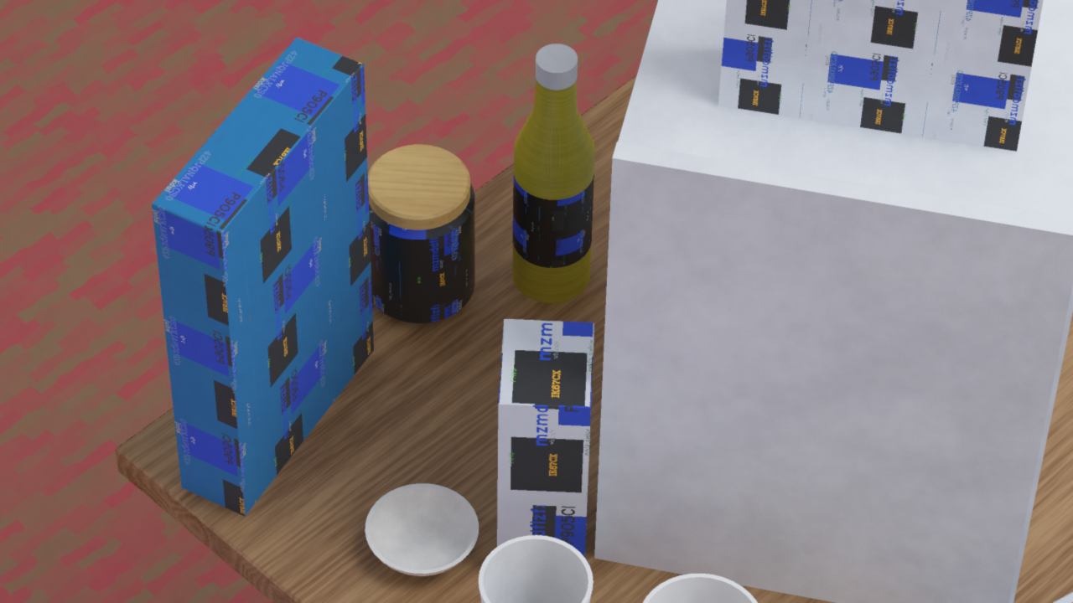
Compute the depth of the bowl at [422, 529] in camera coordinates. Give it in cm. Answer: 239
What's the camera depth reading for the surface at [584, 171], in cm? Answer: 245
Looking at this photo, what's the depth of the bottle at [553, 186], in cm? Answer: 245
